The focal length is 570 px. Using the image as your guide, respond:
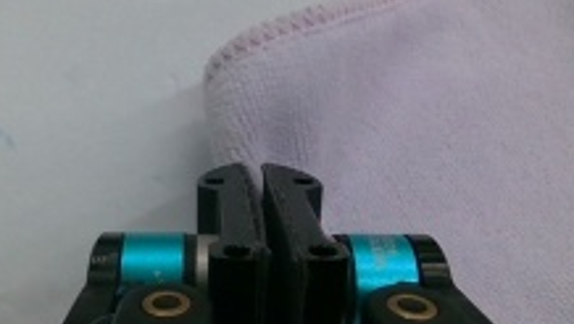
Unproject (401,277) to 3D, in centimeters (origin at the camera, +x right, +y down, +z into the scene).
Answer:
(1.5, 1.6, 8.0)

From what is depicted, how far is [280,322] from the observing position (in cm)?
8.2

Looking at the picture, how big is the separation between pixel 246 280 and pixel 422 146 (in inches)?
2.10

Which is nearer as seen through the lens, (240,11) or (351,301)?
(351,301)

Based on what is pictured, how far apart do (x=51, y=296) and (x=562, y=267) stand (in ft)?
0.30

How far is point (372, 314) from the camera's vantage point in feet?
0.23

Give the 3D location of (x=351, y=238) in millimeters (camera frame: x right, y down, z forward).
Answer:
(9, 11, 84)

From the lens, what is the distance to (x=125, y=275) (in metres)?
0.08

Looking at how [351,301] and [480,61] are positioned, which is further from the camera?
[480,61]

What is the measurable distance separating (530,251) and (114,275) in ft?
0.23

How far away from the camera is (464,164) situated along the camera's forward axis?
4.48 inches

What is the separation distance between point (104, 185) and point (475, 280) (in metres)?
0.07

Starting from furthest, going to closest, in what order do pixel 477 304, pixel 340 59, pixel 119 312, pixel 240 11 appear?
pixel 240 11
pixel 340 59
pixel 477 304
pixel 119 312

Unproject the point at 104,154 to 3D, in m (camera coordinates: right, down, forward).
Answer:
(-0.040, -0.002, 0.120)

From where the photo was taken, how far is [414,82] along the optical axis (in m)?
0.13

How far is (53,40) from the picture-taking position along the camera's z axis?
13.3cm

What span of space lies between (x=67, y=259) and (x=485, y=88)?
0.307ft

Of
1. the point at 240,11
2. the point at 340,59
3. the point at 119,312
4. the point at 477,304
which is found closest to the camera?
the point at 119,312

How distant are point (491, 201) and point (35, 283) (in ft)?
0.28

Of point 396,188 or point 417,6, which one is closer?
point 396,188

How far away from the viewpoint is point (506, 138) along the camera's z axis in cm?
12.0

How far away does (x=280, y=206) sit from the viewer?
88mm

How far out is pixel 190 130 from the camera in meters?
0.12
